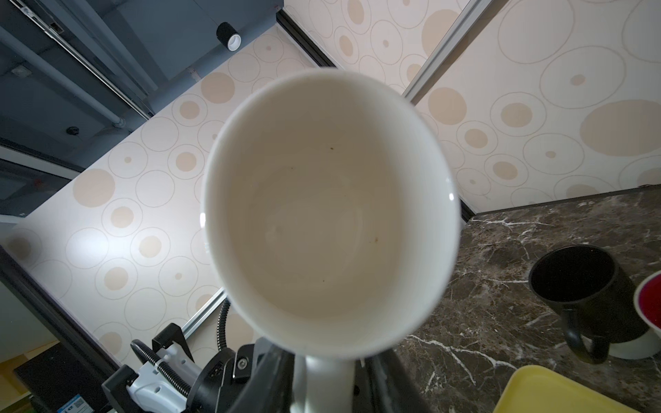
### If someone viewed this photo upside down, would the handle at (593, 356) look lower than the black mug at (579, 280) to them?
no

### Is a small leftward camera yaw a good way to centre the black mug at (579, 280)?
no

### Counting pixel rows from the top of the image, which of the black mug at (579, 280) or the handle at (593, 356) has the higher row index?
the handle

